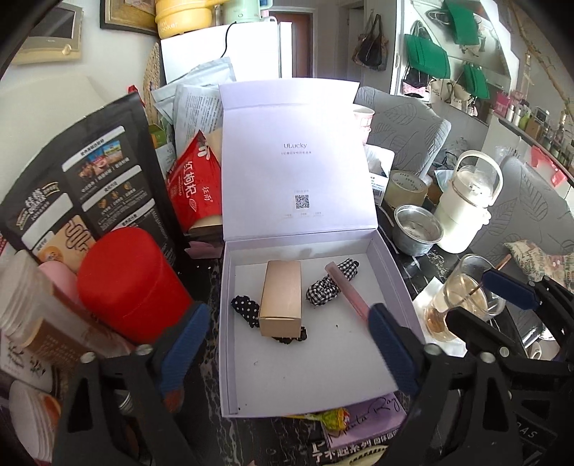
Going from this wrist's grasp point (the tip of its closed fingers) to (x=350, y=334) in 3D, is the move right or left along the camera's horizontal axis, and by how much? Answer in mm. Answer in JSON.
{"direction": "right", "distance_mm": 83}

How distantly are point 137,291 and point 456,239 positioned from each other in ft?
1.51

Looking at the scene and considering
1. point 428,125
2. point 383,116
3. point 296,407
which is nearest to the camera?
point 296,407

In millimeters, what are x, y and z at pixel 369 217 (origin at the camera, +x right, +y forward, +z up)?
(123, 306, 37)

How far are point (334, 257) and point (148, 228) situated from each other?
272mm

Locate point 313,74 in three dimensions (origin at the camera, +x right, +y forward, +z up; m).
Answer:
(0.443, 2.733, 2.688)

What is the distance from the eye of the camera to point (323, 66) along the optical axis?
2.46 metres

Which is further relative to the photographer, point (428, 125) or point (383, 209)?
point (428, 125)

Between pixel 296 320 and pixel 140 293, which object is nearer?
pixel 140 293

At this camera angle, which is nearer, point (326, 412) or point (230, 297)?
point (326, 412)

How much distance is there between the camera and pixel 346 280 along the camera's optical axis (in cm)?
27.6

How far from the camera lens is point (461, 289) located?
0.18 meters

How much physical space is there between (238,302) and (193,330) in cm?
17.5

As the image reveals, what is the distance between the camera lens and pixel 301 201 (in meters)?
0.30

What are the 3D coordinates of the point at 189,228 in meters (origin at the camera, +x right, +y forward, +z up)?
(-0.144, 0.305, 0.021)

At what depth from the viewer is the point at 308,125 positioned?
312 millimetres

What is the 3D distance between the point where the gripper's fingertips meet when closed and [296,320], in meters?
0.09

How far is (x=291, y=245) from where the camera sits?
0.31 m

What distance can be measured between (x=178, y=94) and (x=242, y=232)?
1.133ft

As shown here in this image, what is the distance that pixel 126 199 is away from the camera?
207 millimetres

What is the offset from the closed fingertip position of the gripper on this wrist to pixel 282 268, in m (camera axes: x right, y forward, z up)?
(-0.004, 0.149, 0.002)

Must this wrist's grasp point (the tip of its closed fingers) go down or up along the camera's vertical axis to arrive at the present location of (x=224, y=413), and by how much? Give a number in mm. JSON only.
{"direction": "down", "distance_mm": 121}

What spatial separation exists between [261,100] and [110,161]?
0.24m

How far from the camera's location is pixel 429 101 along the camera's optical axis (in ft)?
4.35

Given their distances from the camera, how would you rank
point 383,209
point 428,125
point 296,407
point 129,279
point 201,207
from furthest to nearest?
point 428,125 → point 383,209 → point 201,207 → point 296,407 → point 129,279

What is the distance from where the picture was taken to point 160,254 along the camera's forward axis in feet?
0.61

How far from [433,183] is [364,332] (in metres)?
1.75
